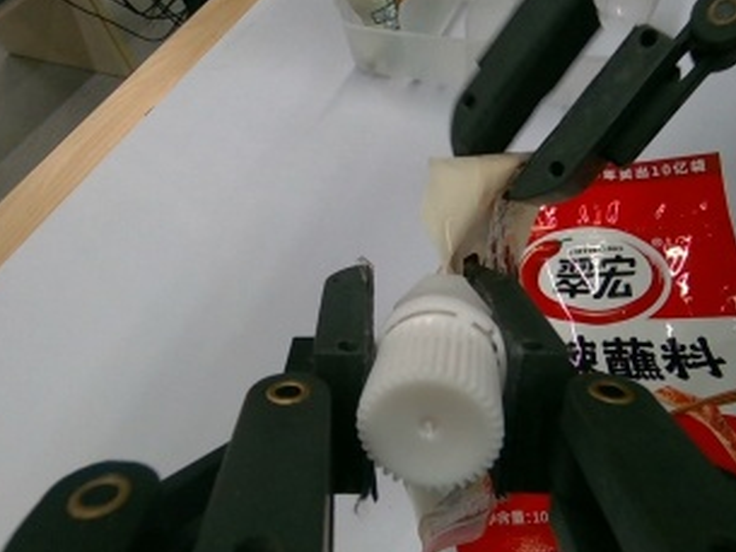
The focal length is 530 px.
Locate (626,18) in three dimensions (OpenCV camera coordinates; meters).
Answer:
(0.210, -0.210, 0.426)

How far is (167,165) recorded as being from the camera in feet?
1.37

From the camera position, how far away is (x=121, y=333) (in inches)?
13.16

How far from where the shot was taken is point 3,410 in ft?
1.03

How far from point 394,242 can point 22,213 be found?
32.8 centimetres

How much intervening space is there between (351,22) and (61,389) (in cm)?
33.5

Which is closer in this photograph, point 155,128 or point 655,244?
point 655,244

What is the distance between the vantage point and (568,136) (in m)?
0.12

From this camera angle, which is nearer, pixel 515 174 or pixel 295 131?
pixel 515 174

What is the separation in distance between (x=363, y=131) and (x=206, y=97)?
15.6 cm

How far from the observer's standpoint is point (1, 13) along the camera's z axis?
1248 mm

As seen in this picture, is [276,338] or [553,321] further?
[276,338]

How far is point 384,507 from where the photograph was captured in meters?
0.25

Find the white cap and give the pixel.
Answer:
(433, 391)

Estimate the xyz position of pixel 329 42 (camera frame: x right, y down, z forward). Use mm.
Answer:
(-36, -215, 481)

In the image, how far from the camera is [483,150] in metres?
0.13

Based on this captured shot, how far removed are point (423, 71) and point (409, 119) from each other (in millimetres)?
44

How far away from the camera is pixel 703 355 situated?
26.3cm
